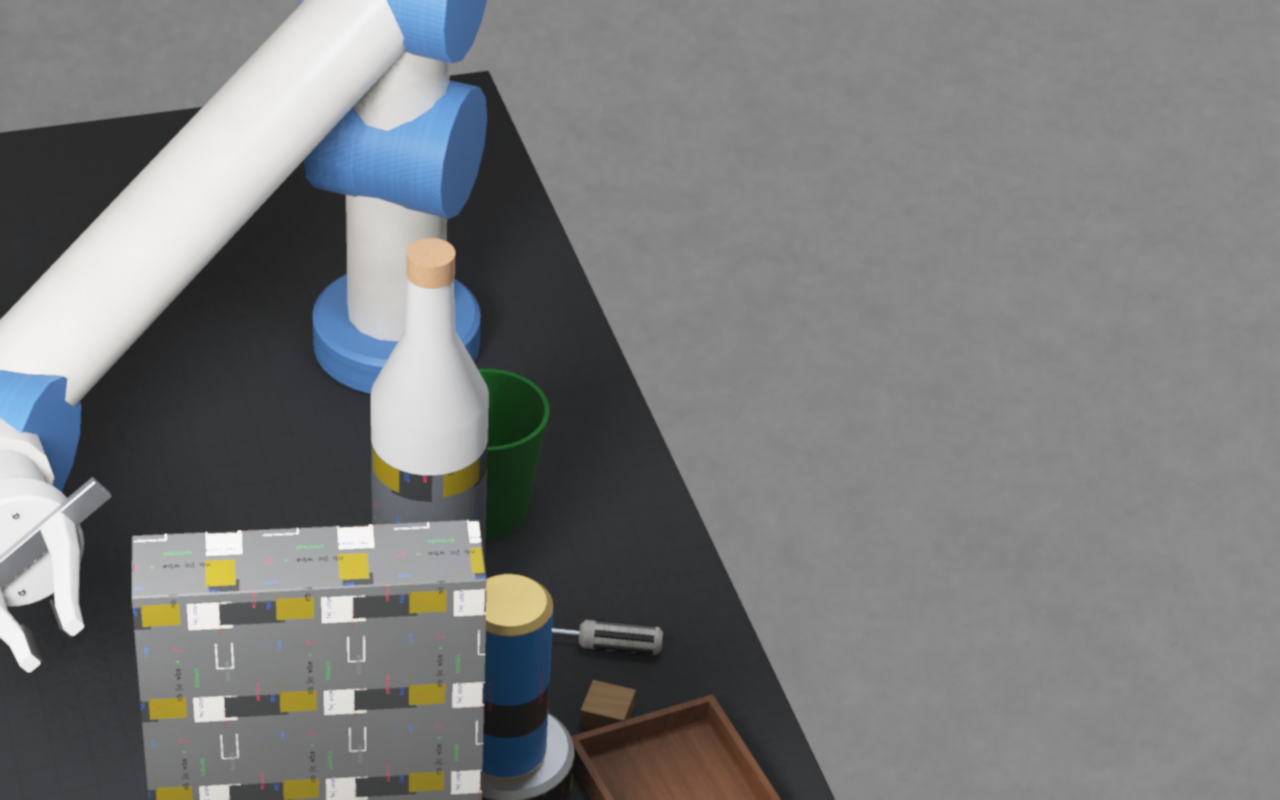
1. How far away does the block near 606,705 sit from the point where this was shot? Say it as you would aloud.
Six feet
2. Depth estimate for the screwdriver near 618,637, please. Say it as you would aloud.
Six feet
3. Find the distance between the bottle near 429,408 and the camera. Say it as you would aloud.
Six feet
4. Work out how far the can near 516,676 is from the camera's viewpoint. Say it as you would aloud.
Six feet
